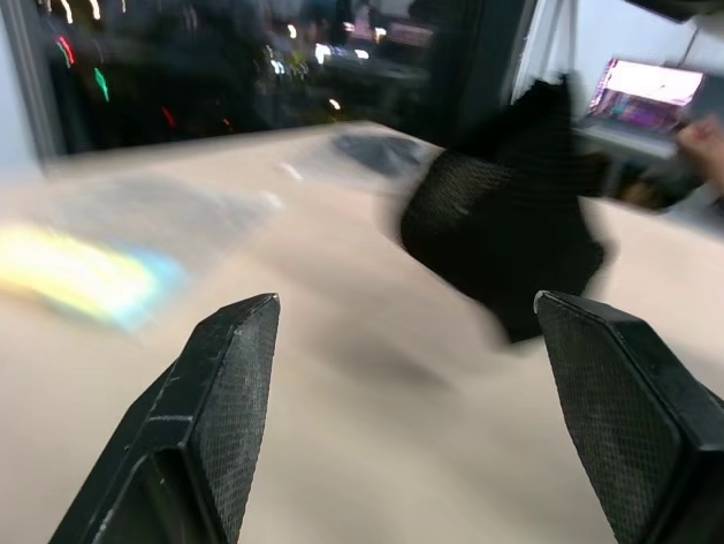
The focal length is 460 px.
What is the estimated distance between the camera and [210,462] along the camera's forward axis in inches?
2.43

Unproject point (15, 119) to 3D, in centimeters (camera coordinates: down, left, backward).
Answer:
(-22.9, 51.8, -67.6)

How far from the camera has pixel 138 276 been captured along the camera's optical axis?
33.3 cm

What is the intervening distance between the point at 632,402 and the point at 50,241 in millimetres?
401

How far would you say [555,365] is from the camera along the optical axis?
0.096 meters

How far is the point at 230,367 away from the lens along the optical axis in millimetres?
70

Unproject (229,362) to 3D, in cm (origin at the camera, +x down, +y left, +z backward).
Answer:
(1.4, 2.0, -6.9)

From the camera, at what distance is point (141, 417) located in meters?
0.061

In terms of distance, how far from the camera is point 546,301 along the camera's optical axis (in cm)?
10.2

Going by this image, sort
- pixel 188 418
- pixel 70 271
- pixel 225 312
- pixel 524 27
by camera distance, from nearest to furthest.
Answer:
pixel 188 418, pixel 225 312, pixel 70 271, pixel 524 27

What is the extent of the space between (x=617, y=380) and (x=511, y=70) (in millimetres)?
1033

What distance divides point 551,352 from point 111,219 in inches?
16.71

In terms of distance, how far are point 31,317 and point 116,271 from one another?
5.9 centimetres

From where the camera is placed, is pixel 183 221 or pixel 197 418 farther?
pixel 183 221

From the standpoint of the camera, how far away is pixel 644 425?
0.063m

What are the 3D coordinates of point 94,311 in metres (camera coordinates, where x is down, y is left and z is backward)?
(0.026, 0.175, -0.297)

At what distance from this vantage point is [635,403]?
0.065 metres

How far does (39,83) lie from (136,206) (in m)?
0.402

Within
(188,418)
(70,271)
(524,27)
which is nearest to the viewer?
(188,418)

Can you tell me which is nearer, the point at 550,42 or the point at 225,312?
the point at 225,312

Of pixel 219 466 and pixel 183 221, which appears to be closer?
pixel 219 466

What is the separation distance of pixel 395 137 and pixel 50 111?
0.531 metres

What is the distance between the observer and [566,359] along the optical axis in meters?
0.089
